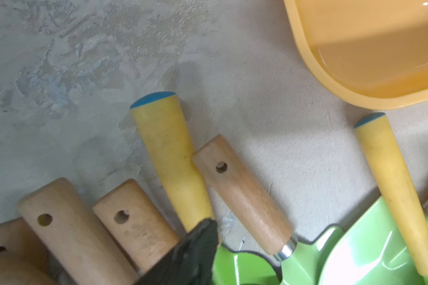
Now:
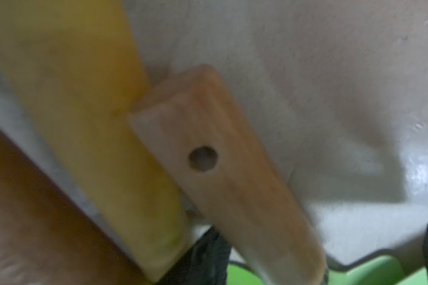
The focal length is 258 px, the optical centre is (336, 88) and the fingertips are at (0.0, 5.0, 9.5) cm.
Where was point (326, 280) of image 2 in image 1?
[294, 242]
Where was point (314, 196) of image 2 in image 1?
[285, 196]
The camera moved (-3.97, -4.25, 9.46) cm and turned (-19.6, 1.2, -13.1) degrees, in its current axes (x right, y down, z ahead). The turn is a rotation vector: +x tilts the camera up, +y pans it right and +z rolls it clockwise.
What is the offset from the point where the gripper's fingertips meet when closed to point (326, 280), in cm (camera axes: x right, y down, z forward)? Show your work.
Match in image 1: (294, 242)
Lens distortion: small
Corrected for the turn = (294, 242) rotated by (19.6, -1.2, 13.1) degrees = (273, 128)
Shift in y = 128 - 280 = -152 px
Pixels from centre = 128 - 88 = 40 px
Depth = (focal length · move down - pixels from centre · move ahead) / shift = (258 · (-4.25) - 40 · 9.46) / (-152) = (-1096.5 - 378.4) / (-152) = -1474.9 / (-152) = 9.7 cm
Right of the camera ≈ -0.4 cm
Down from the camera ≈ 6.8 cm
From the fingertips = (right, down, depth) - fingertips = (-0.4, 6.8, 9.7) - (0.0, 5.0, 9.5) = (-0.4, 1.8, 0.2) cm
Is that point where the fingertips would close? maybe
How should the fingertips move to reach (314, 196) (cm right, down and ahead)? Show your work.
Match in image 1: (285, 196)
Lens distortion: small
Corrected for the turn = (285, 196) rotated by (19.6, -1.2, 13.1) degrees = (271, 89)
Shift in y = 89 - 196 = -107 px
Pixels from centre = 89 - 88 = 1 px
Depth = (focal length · move down - pixels from centre · move ahead) / shift = (258 · (-4.25) - 1 · 9.46) / (-107) = (-1096.5 - 9.46) / (-107) = -1105.96 / (-107) = 10.3 cm
Right of the camera ≈ -0.9 cm
Down from the camera ≈ 4.1 cm
From the fingertips = (right, down, depth) - fingertips = (-0.9, 4.1, 10.3) - (0.0, 5.0, 9.5) = (-0.9, -0.9, 0.8) cm
Is that point where the fingertips would close? maybe
